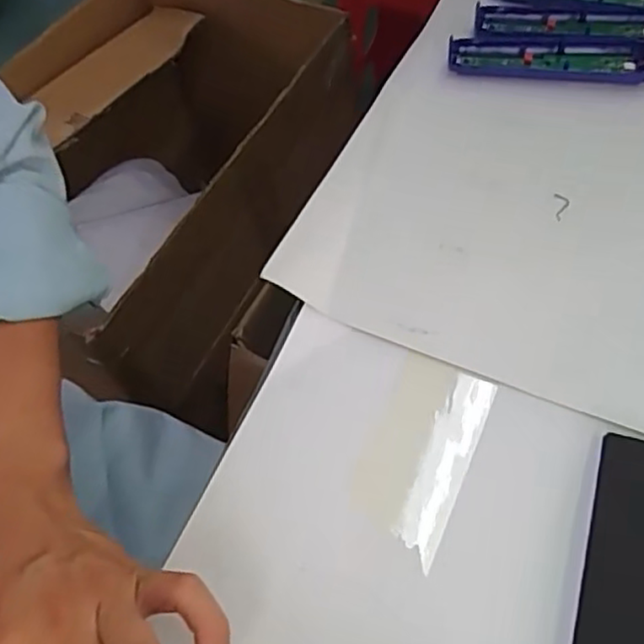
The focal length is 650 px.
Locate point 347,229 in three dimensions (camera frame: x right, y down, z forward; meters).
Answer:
(0.018, -0.059, 0.416)

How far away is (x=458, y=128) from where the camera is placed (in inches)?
18.38

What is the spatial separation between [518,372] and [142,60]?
0.846 m

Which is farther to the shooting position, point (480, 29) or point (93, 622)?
point (480, 29)

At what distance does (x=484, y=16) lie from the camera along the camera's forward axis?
19.77 inches

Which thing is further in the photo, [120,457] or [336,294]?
[120,457]

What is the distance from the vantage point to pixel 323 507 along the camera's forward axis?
1.138ft

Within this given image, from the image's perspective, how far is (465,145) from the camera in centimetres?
45.9

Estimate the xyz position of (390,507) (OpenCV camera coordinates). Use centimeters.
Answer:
(3.7, 9.6, 34.0)

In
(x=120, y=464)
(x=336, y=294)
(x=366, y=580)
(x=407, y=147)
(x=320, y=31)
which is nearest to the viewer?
(x=366, y=580)

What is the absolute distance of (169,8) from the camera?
1037 mm

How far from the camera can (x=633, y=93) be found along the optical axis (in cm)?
47.5

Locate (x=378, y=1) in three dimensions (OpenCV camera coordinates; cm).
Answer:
(10.8, -58.9, 117.8)

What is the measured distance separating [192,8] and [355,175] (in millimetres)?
720

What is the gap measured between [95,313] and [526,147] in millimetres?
445

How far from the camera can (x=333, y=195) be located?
434 millimetres

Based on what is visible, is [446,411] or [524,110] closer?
[446,411]

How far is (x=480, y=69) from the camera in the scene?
0.491m

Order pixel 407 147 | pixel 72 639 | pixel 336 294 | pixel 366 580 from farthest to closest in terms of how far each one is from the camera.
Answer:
pixel 407 147 > pixel 336 294 > pixel 366 580 > pixel 72 639

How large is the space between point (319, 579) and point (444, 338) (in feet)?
0.479

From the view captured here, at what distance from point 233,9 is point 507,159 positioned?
0.704 meters

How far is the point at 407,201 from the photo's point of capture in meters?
0.431

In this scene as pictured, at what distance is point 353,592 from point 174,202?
0.810m
